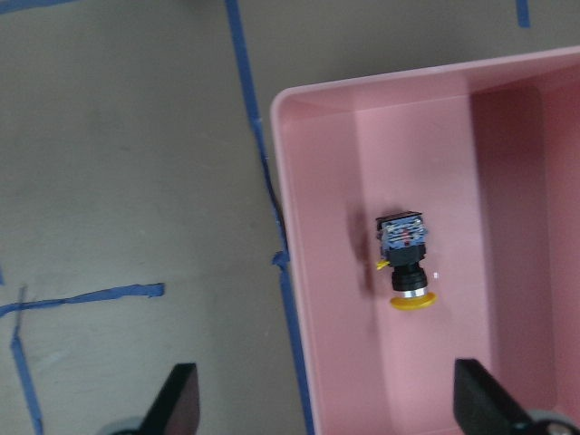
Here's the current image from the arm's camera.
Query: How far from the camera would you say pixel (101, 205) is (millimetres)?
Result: About 356 millimetres.
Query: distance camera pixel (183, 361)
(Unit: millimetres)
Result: 375 millimetres from the camera.
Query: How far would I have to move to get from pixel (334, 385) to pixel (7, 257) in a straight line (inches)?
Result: Straight line: 12.0 inches.
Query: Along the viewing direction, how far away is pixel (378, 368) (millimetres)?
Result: I'd say 376 millimetres.
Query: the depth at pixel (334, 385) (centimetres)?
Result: I'd estimate 37.6 centimetres.
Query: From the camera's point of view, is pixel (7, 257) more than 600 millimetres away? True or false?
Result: False
